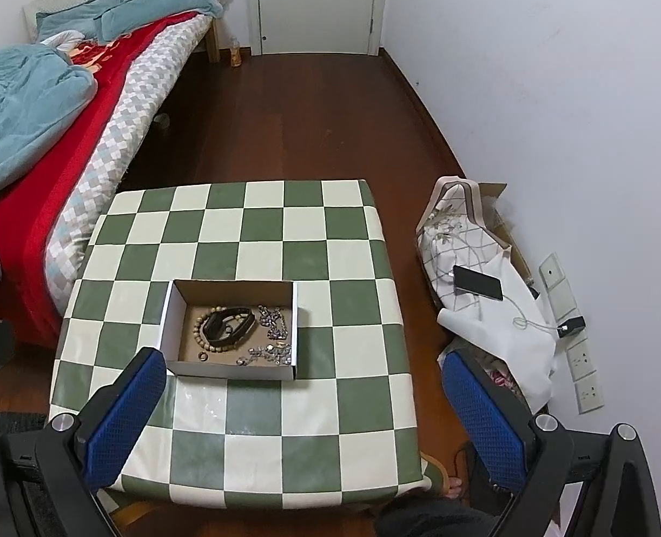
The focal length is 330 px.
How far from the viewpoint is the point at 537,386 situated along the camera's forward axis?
0.663m

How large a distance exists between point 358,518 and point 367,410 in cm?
50.8

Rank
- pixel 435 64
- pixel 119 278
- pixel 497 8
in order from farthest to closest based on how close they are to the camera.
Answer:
pixel 435 64 → pixel 497 8 → pixel 119 278

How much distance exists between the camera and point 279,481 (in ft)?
1.211

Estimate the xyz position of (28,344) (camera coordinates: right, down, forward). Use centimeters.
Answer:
(-107.1, 29.3, 80.4)

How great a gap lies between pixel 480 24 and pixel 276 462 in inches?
56.98

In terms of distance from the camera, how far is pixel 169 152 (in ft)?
4.529

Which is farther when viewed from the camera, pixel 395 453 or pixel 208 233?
pixel 208 233

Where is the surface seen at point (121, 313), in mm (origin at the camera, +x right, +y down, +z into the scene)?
(-344, 78, 474)

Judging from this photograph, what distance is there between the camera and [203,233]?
57.6cm

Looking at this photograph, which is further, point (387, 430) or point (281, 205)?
point (281, 205)

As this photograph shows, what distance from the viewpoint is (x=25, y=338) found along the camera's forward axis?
602mm

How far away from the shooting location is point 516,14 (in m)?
0.713

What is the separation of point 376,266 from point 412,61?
1.663 metres

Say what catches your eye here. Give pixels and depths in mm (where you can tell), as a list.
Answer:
- wooden bead bracelet [200, 326]
- phone [477, 282]: 852 mm
- black band [227, 321]
- shallow cardboard box [230, 290]: 461 mm
- green-and-white checkered table [349, 299]: 527 mm

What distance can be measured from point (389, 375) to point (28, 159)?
3.147 ft

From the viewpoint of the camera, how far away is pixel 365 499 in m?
0.367

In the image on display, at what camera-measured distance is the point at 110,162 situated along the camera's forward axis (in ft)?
2.236
